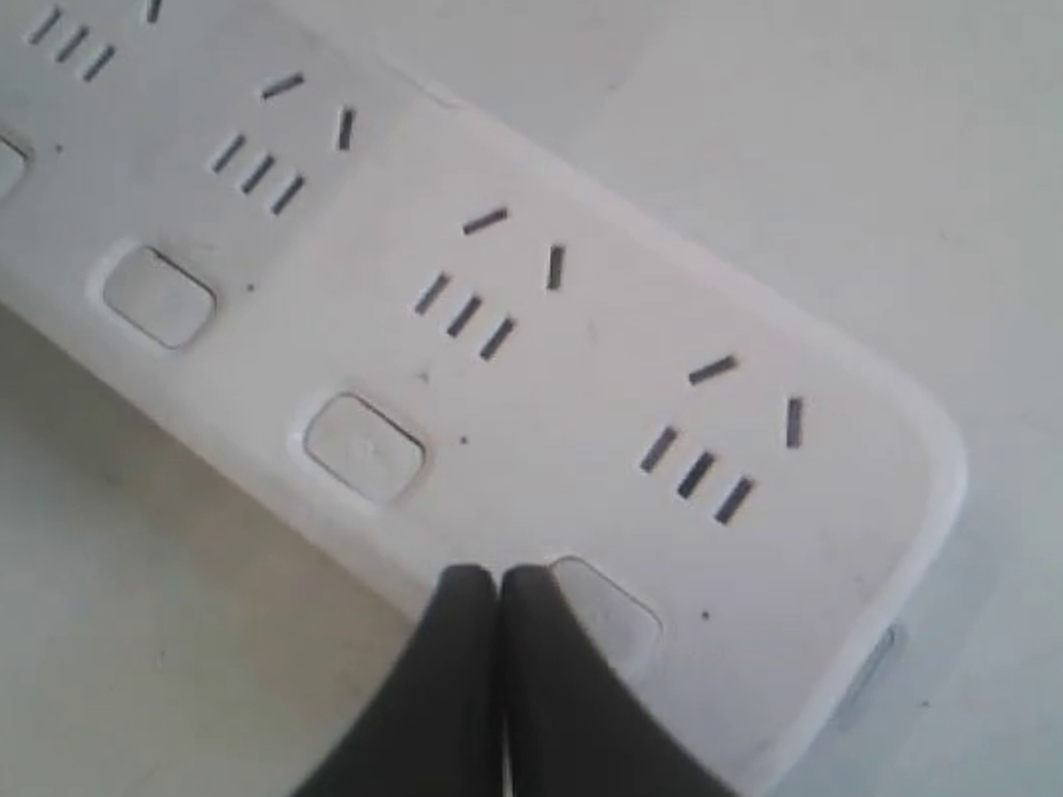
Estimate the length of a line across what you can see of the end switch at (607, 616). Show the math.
Actual size ≈ 1.8 cm
Edges: (554, 563), (653, 662)
Apparent size = √((653 - 554)² + (662 - 563)²) = 140 px
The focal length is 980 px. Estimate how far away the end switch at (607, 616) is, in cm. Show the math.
Distance from the camera = focal length × actual size / apparent size = 980 × 1.8 / 140 = 12.6 cm
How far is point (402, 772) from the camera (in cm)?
8.2
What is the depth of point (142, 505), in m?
0.176
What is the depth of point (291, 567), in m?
0.170
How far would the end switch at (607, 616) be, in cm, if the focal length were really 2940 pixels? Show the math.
Distance from the camera = focal length × actual size / apparent size = 2940 × 1.8 / 140 = 37.8 cm
